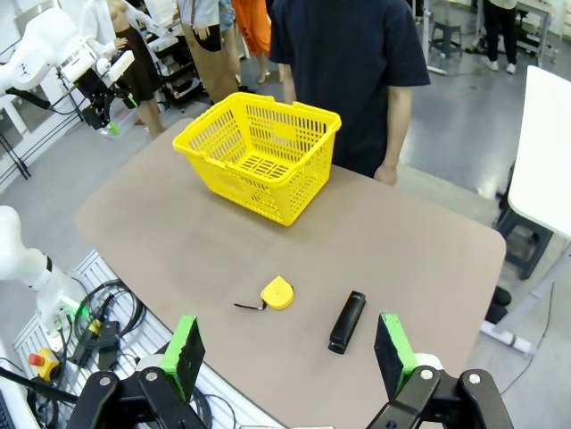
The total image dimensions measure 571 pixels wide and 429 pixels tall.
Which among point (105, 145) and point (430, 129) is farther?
point (105, 145)

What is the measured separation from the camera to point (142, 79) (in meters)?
2.065

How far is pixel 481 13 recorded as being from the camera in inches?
128.96

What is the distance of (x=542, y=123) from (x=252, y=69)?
324.1cm

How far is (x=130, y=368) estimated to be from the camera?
2.424ft

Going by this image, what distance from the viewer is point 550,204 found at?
2.257 feet

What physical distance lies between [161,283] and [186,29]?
1.895 meters

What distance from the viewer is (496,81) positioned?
108.87 inches

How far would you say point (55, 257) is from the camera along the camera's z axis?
211.9 centimetres

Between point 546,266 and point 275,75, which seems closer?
point 546,266

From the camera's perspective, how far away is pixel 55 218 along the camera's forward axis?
2.431m

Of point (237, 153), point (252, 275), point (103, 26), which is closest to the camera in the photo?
point (252, 275)

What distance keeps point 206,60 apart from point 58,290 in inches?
71.39

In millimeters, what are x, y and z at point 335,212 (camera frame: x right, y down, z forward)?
(118, -22, 777)

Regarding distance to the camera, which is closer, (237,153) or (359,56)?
(359,56)

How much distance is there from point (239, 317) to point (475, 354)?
1259mm

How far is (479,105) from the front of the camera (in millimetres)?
2499

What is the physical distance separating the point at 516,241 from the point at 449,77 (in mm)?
2121

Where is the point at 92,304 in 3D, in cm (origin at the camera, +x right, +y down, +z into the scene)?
(-61.2, 26.2, 87.1)

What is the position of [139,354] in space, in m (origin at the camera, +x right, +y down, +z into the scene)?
(-0.399, 0.362, 0.767)

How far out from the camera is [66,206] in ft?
8.200

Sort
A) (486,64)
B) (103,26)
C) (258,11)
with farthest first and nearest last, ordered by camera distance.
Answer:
1. (486,64)
2. (258,11)
3. (103,26)

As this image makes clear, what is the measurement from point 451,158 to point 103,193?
2194 mm
